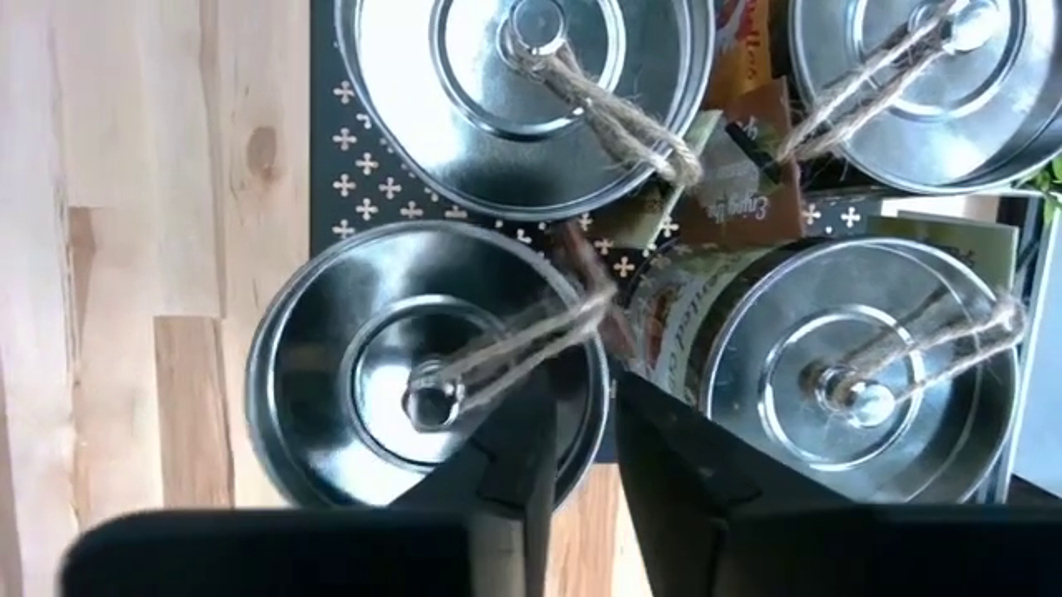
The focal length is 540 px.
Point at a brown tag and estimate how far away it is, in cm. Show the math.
Location: (739, 213)
Edges: (726, 109), (743, 246)
Apparent size = √((743 − 726)² + (246 − 109)²) = 138 px
True size ≈ 3.5 cm
Depth = focal length × true size ÷ apparent size = 540 × 3.5 ÷ 138 = 13.7 cm
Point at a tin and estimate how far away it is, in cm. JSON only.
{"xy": [355, 330], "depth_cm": 12.3}
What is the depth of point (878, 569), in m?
0.037
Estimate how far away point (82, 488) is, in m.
0.335
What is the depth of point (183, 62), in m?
0.307
